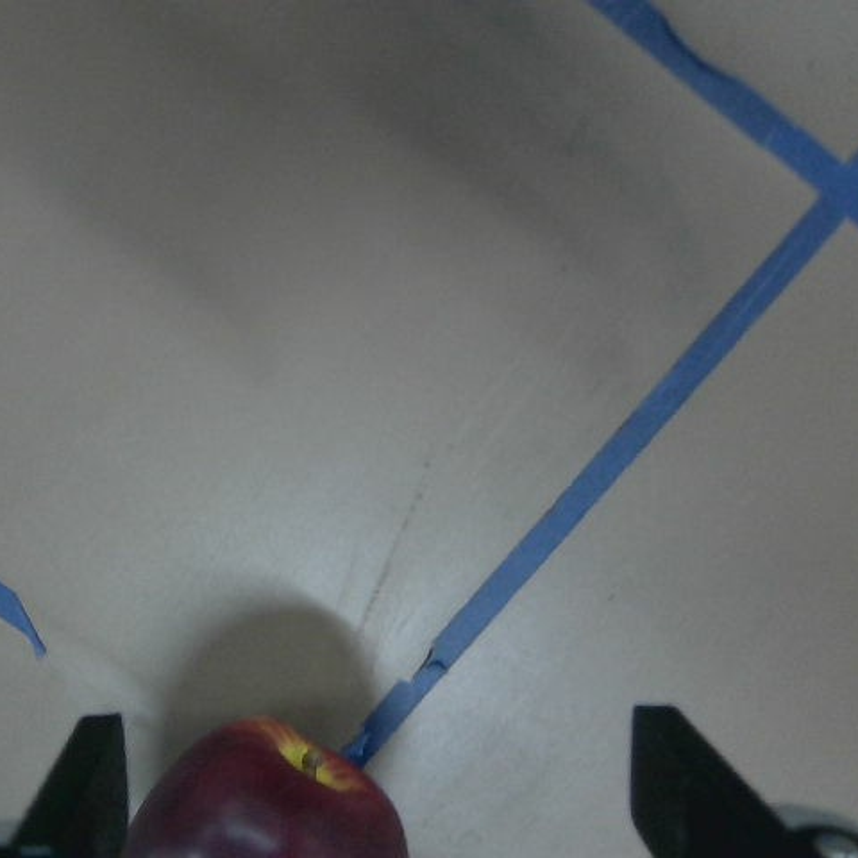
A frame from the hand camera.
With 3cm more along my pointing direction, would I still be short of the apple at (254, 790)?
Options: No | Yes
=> Yes
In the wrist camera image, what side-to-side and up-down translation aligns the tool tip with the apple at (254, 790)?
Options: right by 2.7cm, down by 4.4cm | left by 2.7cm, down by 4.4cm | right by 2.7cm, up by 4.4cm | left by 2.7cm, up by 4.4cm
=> left by 2.7cm, down by 4.4cm
